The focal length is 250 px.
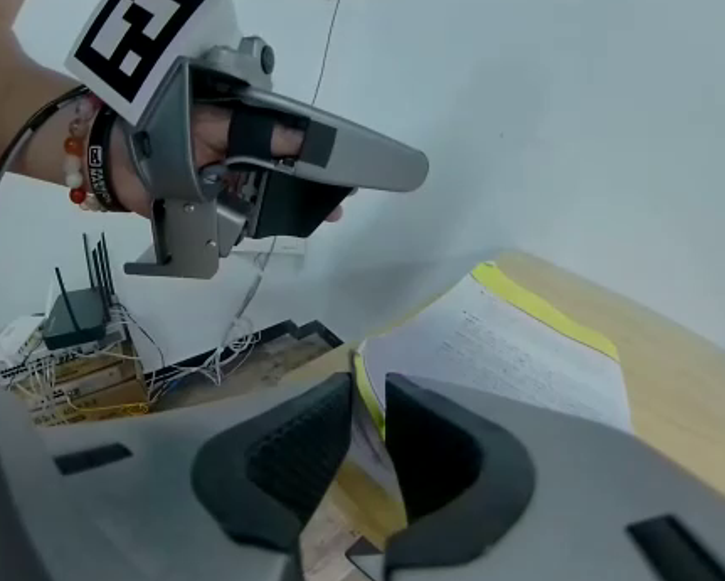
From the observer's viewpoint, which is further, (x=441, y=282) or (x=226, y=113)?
(x=441, y=282)

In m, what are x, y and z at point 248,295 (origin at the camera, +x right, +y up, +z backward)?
(-0.422, -0.027, -0.906)

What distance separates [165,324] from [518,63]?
48.95 inches

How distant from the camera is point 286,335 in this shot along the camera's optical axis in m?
1.175

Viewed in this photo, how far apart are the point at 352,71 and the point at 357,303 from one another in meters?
0.875

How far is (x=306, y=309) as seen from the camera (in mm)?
1171

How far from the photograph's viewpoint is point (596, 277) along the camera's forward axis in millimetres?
442

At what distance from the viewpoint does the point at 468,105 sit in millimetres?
504

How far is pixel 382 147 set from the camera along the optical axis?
113 mm

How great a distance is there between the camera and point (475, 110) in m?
0.499

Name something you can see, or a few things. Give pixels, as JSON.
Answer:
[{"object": "book", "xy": [517, 344]}]

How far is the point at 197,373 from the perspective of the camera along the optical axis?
86.1cm

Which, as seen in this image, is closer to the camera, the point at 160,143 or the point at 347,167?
the point at 160,143

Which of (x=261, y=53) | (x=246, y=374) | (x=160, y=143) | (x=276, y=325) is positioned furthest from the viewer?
(x=276, y=325)

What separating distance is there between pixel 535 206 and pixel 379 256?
51.1cm

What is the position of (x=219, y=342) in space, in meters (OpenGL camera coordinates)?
(-0.546, -0.213, -0.919)

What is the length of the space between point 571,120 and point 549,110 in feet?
0.177

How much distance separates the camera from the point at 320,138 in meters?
0.100
